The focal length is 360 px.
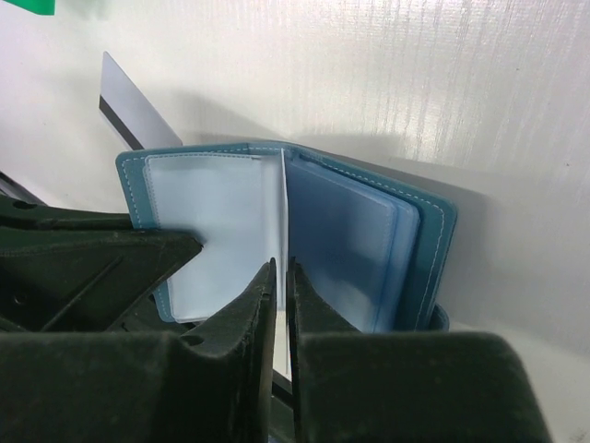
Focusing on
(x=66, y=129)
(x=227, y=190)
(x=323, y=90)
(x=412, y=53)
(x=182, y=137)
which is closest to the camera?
(x=412, y=53)

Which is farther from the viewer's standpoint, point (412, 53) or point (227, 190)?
point (227, 190)

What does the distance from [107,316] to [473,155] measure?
17.6cm

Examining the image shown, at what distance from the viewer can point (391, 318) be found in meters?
0.137

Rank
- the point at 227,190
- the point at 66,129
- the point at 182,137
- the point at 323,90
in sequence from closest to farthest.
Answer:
the point at 323,90
the point at 227,190
the point at 182,137
the point at 66,129

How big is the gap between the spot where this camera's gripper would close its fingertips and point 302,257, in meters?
0.017

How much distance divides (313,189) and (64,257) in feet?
0.376

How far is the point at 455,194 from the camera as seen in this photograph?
12.6 cm

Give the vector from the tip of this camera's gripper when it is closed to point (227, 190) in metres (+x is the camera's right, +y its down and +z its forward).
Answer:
(-0.026, -0.035, 0.015)

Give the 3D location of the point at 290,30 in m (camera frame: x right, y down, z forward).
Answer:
(-0.003, -0.076, 0.142)

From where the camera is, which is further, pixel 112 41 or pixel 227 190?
pixel 112 41

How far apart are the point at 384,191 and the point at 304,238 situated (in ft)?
0.148

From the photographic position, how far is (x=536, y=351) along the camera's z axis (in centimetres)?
13.0

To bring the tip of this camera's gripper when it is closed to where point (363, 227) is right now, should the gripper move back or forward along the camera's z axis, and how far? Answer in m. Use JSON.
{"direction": "back", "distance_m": 0.018}

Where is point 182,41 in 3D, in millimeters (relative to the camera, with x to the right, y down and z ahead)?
(-58, -92, 182)

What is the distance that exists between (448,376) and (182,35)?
0.197 metres

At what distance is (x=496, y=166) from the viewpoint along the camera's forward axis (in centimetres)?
11.4

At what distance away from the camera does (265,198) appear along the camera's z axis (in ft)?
0.540

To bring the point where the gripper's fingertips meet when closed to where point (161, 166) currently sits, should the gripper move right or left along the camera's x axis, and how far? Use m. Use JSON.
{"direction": "left", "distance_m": 0.053}

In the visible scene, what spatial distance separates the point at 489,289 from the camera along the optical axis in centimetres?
13.2

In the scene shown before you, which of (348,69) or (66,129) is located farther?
(66,129)

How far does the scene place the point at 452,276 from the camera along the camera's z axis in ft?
0.456

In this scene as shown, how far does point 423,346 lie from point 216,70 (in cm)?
17.4

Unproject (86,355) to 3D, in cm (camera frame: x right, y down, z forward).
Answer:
(-2.0, 1.2, 3.3)

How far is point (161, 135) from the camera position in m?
0.226

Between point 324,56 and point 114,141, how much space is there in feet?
0.649

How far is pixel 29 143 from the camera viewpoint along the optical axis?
399 millimetres
